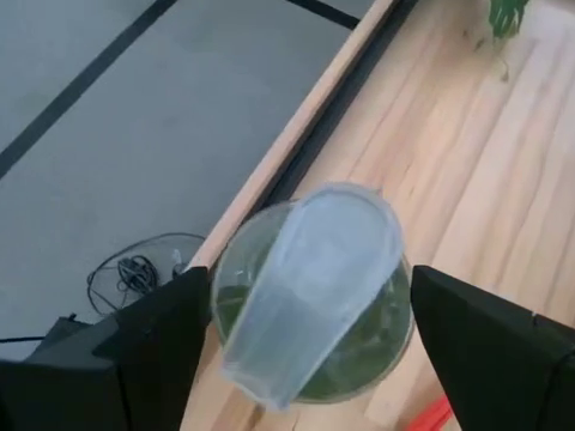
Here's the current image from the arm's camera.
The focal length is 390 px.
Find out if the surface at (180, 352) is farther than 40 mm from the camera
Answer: Yes
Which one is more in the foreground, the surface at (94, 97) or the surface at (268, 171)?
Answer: surface at (268, 171)
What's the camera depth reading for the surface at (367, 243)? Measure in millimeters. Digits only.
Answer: 94
